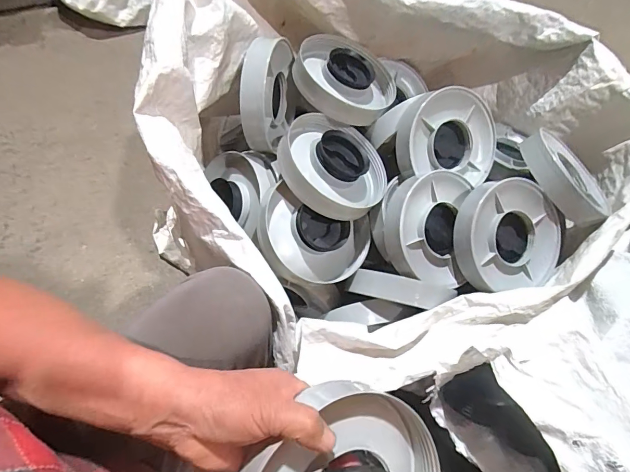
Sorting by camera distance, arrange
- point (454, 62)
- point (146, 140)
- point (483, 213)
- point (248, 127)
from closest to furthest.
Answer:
point (146, 140) → point (483, 213) → point (248, 127) → point (454, 62)

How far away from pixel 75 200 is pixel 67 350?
86.7 cm

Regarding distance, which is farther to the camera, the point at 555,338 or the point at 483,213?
the point at 483,213

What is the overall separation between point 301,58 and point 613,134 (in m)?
0.503

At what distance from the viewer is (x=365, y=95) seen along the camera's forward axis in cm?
60.0

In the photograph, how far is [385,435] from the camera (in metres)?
0.322

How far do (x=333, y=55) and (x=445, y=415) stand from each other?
1.709ft

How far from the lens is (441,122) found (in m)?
0.547

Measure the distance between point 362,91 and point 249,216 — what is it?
0.252 meters

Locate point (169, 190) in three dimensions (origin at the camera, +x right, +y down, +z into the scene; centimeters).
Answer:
(-15.4, -4.8, 41.8)

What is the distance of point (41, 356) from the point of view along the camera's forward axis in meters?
0.270

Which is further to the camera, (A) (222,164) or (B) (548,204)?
(A) (222,164)

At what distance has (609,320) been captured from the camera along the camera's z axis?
456mm

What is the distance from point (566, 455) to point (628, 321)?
17.6 centimetres

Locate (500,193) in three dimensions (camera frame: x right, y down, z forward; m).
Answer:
(0.236, -0.055, 0.504)

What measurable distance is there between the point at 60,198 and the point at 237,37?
75.8cm

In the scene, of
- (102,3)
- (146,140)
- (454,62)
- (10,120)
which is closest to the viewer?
(146,140)

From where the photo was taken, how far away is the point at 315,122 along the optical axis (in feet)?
1.865

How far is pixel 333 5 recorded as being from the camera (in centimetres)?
56.4

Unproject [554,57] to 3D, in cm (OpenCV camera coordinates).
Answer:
(40.3, -30.1, 66.7)

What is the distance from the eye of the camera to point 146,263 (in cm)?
88.6

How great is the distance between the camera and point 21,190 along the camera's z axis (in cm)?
102.0
